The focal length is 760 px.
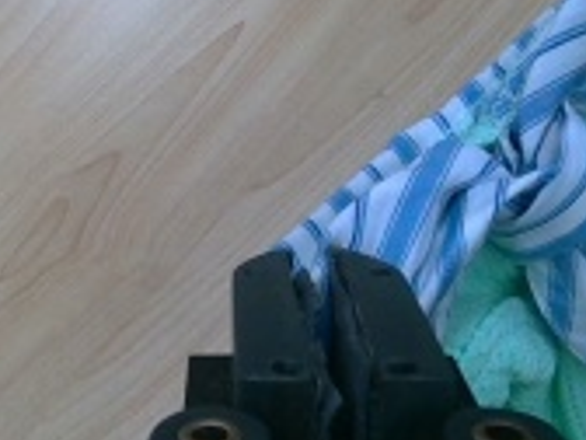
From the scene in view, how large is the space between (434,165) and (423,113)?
175mm

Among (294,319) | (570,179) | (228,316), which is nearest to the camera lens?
(294,319)

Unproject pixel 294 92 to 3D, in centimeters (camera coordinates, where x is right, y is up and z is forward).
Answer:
(0.0, 4.5, 27.8)

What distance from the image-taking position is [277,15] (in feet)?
0.975

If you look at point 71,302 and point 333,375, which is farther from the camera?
point 71,302

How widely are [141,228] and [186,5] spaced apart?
0.101 metres

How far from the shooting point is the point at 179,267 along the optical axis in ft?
0.809

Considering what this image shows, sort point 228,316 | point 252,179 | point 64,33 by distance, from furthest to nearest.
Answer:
1. point 64,33
2. point 252,179
3. point 228,316

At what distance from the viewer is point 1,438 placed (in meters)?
0.221

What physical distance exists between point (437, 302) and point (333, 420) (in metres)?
0.022

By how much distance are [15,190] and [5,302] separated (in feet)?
0.144

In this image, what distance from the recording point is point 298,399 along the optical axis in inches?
2.94

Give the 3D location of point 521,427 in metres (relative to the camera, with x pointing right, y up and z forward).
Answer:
(0.021, -0.019, 0.070)

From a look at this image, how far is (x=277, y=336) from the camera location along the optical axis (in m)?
0.082

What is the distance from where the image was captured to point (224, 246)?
0.819 feet

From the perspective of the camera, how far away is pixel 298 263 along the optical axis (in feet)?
0.323

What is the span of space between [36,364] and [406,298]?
0.587 feet

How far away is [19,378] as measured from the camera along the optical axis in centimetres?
23.1

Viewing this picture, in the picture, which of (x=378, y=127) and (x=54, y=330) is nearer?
(x=54, y=330)

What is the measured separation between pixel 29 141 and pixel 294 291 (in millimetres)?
212

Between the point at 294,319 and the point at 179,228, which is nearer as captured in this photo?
the point at 294,319

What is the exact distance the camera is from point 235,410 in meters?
0.073

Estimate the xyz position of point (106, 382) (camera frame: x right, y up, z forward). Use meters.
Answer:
(-0.058, -0.050, 0.228)
